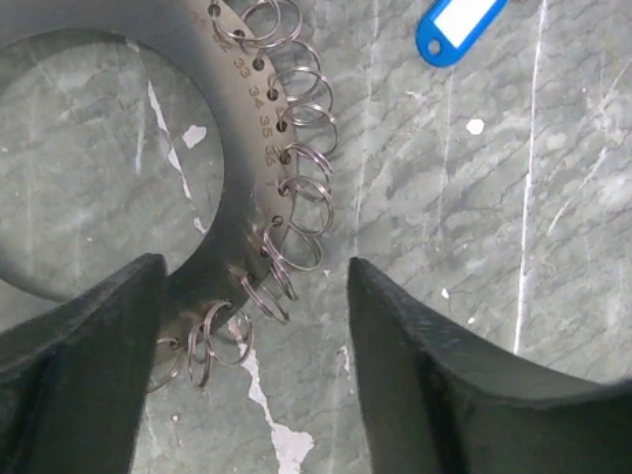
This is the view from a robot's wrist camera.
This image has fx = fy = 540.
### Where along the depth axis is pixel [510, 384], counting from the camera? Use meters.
Roughly 0.068 m from the viewpoint.

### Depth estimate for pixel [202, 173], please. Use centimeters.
Roughly 18.6 cm from the viewpoint.

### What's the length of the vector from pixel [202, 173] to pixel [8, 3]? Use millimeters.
It comes to 79 mm.

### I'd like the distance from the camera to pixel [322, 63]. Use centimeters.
It's about 19.4 cm away.

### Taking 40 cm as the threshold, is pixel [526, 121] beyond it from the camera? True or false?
False

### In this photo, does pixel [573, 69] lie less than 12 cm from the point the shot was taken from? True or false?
False

